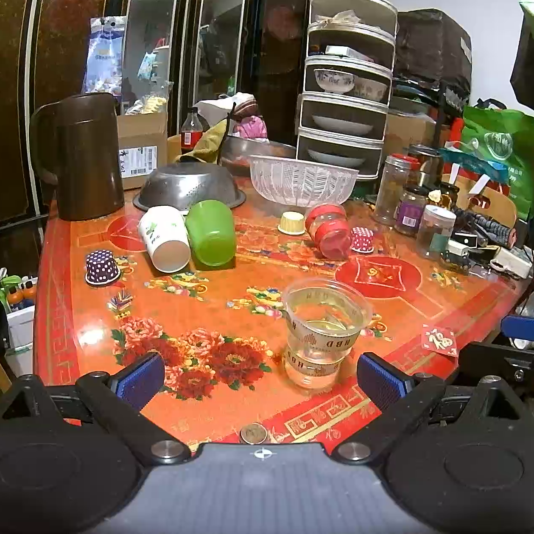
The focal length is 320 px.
If this image were shown on a transparent display and viewed from its back, is the white paper cup at [162, 230] to the right or left of the brown pitcher?
Left
Is it a mistake to try to cover the brown pitcher with a cloth cut exactly to the outline of the green plastic cup at [209, 222]?
Yes
Rejecting the object shown lower in the frame, which of the white paper cup at [162, 230] or the brown pitcher would be chosen?
The brown pitcher
Would the gripper need to open less wide for the white paper cup at [162, 230] than for the brown pitcher?
Yes
For a person facing the camera, which one is on their right, the white paper cup at [162, 230] or the brown pitcher?
The brown pitcher
